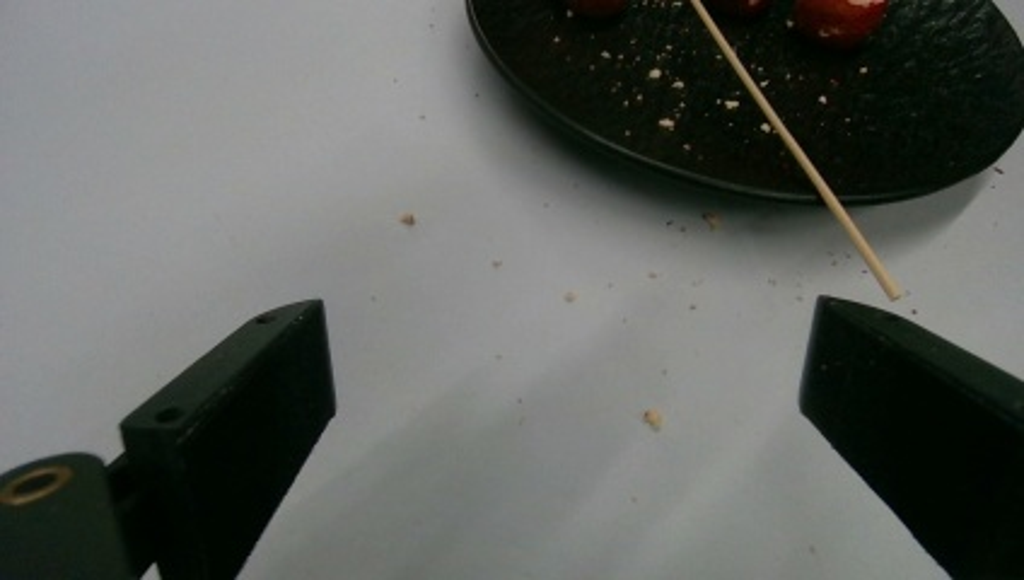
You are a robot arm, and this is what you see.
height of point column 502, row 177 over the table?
0 inches
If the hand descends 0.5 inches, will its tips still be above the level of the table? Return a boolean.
true
